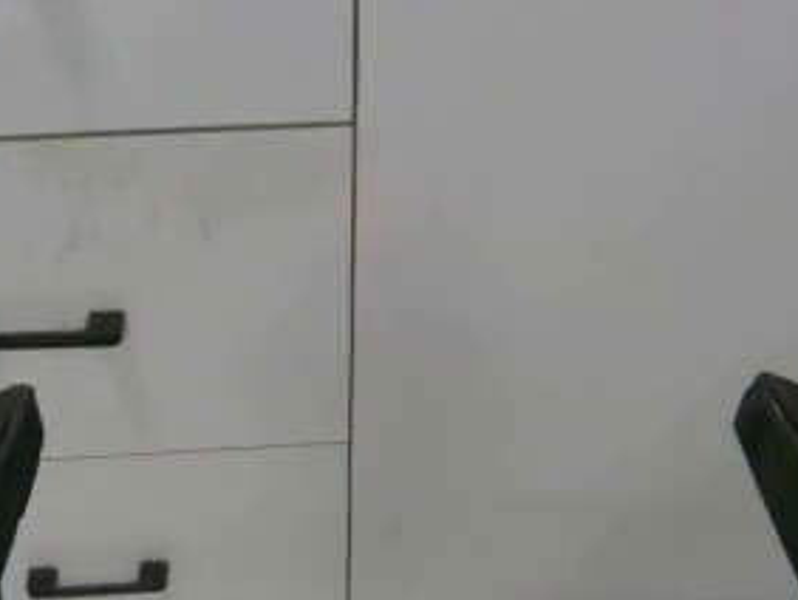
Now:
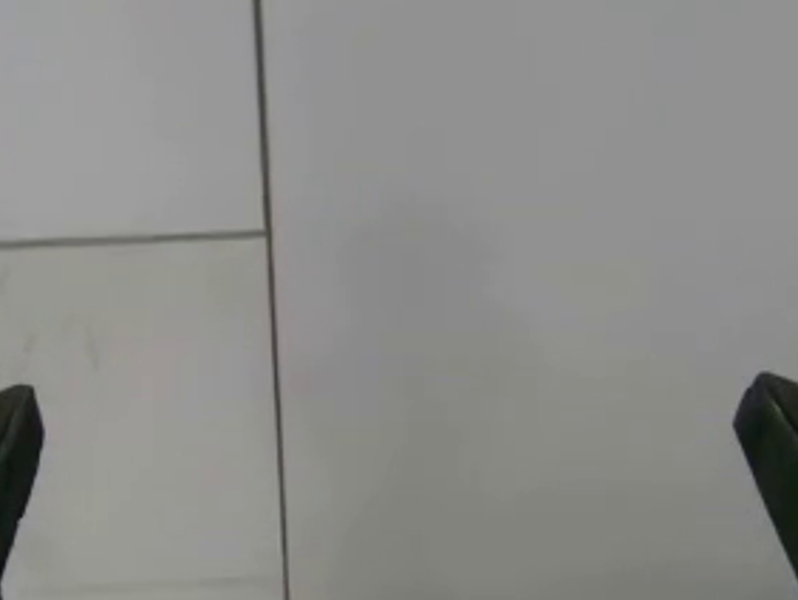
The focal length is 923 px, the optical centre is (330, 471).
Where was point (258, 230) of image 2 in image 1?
[346, 120]
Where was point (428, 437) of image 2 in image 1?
[475, 309]
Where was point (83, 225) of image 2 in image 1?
[205, 115]
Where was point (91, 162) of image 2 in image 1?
[217, 61]
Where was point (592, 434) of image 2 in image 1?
[611, 308]
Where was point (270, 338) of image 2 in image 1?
[349, 217]
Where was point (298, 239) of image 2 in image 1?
[377, 128]
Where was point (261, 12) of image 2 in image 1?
out of view
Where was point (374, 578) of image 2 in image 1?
[424, 445]
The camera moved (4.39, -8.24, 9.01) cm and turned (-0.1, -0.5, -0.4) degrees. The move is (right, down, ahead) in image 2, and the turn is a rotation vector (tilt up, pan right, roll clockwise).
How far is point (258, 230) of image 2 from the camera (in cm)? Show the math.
In image 1: (346, 120)
Lens distortion: small
Without the rotation = (346, 120) rotated by (0.1, 0.5, 0.4) degrees = (357, 118)
Disparity in y = 118 − 230 = -112 px
Pixels from centre = 118 − 471 = -353 px
Depth = (focal length × move down − pixels from centre × move ahead) ÷ disparity = (923 × (-8.24) − (-353) × 9.01) ÷ (-112) = (-7605.52 − (-3180.53)) ÷ (-112) = -4424.99 ÷ (-112) = 39.5 cm
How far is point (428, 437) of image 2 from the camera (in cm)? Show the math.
In image 1: (475, 309)
Lens distortion: small
Without the rotation = (475, 309) rotated by (0.1, 0.5, 0.4) degrees = (484, 308)
Disparity in y = 308 − 437 = -129 px
Pixels from centre = 308 − 471 = -163 px
Depth = (focal length × move down − pixels from centre × move ahead) ÷ disparity = (923 × (-8.24) − (-163) × 9.01) ÷ (-129) = (-7605.52 − (-1468.63)) ÷ (-129) = -6136.89 ÷ (-129) = 47.6 cm
